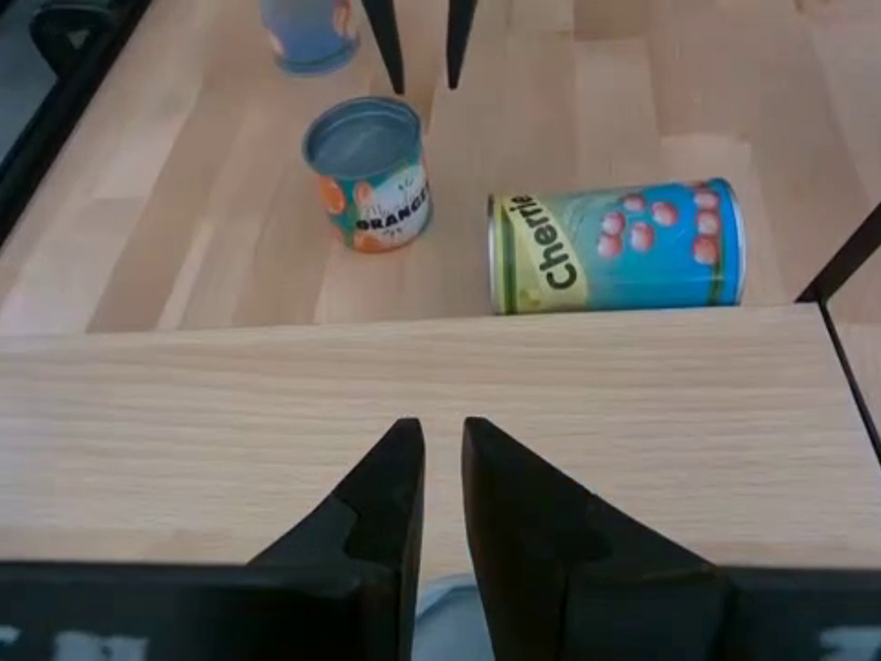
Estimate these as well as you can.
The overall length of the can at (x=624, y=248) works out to 9.7 cm.
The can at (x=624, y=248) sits 23.8 cm from the camera.
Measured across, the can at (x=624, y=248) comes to 5.1 cm.
